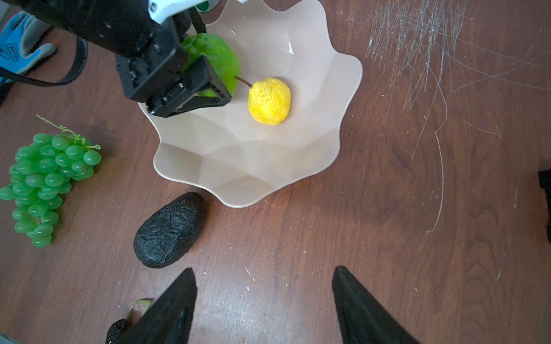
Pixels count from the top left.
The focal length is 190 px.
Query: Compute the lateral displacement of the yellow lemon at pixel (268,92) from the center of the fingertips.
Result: 7 millimeters right
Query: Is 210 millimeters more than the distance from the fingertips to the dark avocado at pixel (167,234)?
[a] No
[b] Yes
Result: b
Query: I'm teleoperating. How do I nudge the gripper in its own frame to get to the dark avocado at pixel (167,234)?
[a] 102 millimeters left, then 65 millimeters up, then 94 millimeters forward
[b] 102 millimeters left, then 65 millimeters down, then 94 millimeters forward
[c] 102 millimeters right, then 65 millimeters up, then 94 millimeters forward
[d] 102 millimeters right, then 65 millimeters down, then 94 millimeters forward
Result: b
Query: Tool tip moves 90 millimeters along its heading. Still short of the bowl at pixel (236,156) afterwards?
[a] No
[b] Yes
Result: b
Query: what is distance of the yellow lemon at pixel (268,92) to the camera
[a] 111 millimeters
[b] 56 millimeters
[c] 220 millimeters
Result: c
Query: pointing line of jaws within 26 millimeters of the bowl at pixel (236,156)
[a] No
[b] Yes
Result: a
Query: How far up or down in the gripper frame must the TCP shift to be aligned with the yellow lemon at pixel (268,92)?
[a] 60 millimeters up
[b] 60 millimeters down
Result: a
